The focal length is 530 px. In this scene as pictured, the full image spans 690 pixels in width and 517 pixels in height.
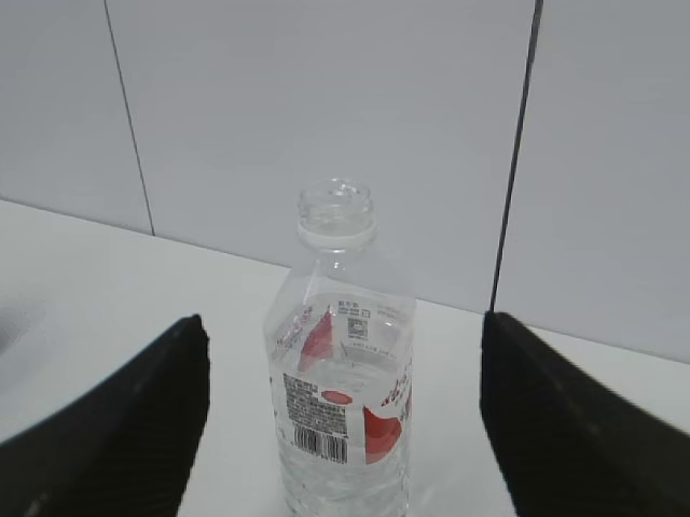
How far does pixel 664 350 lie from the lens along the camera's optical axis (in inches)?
17.73

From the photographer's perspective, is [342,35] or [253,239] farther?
[253,239]

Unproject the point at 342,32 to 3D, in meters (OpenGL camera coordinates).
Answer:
(-0.004, 0.167, -0.432)

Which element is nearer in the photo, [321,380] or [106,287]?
[321,380]

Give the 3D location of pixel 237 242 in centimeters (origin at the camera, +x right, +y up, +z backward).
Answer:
(-12.4, -0.5, -59.8)

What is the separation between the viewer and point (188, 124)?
54.4 cm

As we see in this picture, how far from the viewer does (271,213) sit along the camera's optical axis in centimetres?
55.6

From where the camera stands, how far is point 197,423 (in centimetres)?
11.2

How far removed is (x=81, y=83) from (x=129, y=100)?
0.214ft

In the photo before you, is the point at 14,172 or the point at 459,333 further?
the point at 14,172

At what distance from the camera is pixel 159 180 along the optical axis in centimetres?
60.0

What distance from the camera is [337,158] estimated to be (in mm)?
490

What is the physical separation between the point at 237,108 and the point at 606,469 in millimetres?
489

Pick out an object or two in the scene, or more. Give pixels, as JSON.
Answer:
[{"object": "tall clear ribbed plastic bottle", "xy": [343, 377]}]

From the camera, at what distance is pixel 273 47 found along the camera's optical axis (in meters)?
0.464

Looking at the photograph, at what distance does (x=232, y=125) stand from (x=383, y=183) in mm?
163

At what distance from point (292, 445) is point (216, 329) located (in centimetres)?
26.4

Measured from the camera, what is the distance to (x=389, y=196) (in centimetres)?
48.7
